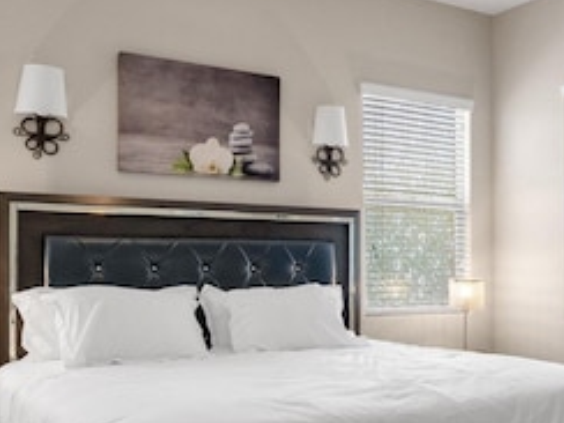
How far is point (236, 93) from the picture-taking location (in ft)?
14.0

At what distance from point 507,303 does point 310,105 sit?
189cm

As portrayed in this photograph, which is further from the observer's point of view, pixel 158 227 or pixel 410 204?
pixel 410 204

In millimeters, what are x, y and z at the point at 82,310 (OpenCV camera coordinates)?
(-835, 430, 3302)

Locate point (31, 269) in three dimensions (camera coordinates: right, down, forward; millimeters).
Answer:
(-1149, 278, 3656)

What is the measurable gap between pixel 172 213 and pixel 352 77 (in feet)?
4.85

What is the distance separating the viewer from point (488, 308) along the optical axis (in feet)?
16.7

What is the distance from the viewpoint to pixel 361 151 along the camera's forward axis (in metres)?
4.72

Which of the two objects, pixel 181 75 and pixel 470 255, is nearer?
pixel 181 75

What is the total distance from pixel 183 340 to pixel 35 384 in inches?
28.4

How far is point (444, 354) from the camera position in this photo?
10.7 feet

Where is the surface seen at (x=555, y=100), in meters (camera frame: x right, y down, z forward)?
(1.74, -0.70, 4.70)

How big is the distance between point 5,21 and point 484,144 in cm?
306

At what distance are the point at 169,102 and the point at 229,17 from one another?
62 cm

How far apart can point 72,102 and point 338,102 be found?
61.6 inches

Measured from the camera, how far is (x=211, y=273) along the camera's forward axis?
13.1 feet

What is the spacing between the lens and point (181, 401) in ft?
7.19

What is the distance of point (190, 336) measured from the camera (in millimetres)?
3414

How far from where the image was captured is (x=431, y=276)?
493 centimetres

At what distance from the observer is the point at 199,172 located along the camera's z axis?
414 cm
